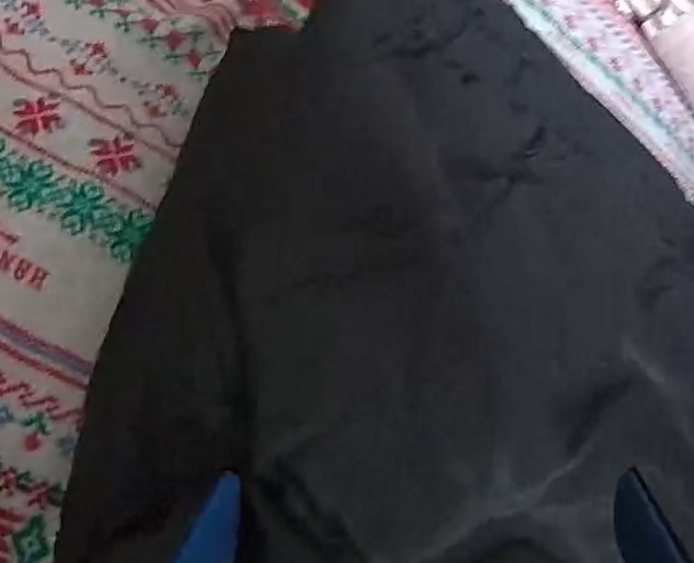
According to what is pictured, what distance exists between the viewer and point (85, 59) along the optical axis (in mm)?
179

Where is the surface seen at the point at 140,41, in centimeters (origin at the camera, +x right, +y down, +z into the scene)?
(-7.1, -8.1, 19.3)

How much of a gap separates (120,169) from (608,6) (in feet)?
1.657

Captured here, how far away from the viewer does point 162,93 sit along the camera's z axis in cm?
19.2

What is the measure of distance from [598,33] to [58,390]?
48.4 cm

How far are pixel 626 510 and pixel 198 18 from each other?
8.15 inches

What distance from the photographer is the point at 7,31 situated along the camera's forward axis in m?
0.164

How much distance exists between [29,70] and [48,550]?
0.436 feet

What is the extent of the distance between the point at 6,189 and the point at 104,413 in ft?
0.225

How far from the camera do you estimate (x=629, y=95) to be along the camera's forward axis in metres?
0.449

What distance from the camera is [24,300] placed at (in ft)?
0.474

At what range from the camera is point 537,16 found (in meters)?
0.398

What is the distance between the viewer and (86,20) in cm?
18.3

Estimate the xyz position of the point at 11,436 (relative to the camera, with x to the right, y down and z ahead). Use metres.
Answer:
(-0.080, 0.034, 0.130)

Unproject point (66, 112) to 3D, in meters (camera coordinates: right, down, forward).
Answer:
(-0.084, -0.050, 0.169)

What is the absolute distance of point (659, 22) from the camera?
1.662 ft

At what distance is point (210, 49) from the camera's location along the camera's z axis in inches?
8.28
